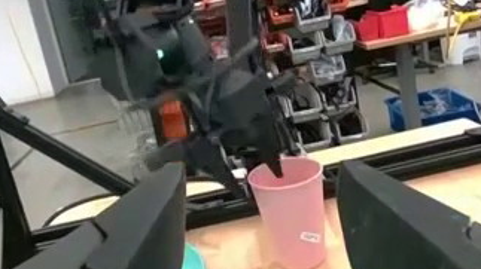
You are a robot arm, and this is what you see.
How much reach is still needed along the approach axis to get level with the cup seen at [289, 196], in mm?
327 millimeters
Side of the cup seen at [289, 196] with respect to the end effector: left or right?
right
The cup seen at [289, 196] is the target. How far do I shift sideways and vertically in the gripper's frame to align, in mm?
right 64 millimeters / down 212 millimeters
